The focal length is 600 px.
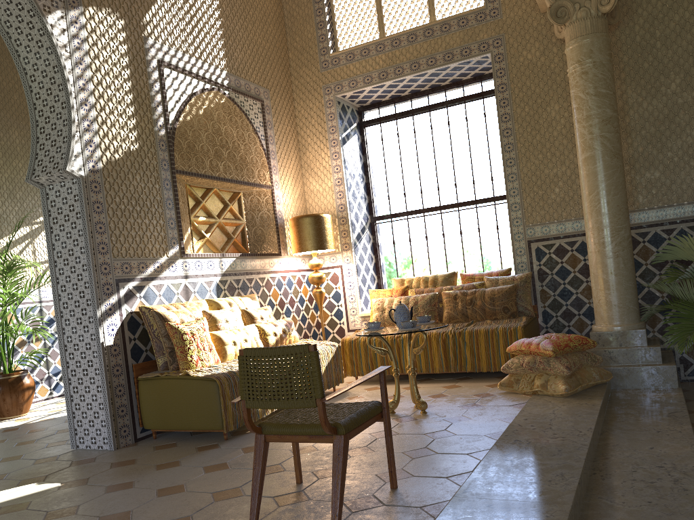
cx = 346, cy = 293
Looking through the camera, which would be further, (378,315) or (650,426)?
(378,315)

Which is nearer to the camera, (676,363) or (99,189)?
(99,189)

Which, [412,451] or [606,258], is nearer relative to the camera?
[412,451]

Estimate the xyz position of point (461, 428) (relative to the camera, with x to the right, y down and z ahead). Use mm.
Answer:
(1142, 1356, 6002)

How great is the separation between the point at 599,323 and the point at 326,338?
4.85 meters

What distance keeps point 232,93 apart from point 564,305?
20.2ft

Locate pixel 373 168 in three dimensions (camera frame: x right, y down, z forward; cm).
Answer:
(52, -250, 1202)

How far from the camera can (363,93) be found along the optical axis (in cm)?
1084

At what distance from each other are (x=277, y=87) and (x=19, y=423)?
7022 mm

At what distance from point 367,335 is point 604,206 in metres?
3.89

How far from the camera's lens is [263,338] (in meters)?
8.33

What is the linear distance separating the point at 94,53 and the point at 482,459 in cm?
625

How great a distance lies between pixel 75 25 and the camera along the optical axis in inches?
270

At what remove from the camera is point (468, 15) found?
9.64m

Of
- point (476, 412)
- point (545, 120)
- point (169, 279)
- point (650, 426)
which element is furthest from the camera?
point (545, 120)

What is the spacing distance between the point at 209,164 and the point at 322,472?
5.32m

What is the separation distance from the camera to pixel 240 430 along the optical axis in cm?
709

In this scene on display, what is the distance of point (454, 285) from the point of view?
32.4 ft

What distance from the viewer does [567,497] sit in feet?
13.1

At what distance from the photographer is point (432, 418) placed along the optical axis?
6.61m

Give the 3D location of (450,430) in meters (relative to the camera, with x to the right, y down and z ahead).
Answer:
(1.03, 1.37, 5.97)

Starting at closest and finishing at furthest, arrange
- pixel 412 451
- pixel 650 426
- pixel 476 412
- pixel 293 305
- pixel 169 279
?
pixel 412 451 → pixel 650 426 → pixel 476 412 → pixel 169 279 → pixel 293 305

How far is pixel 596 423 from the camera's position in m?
5.71
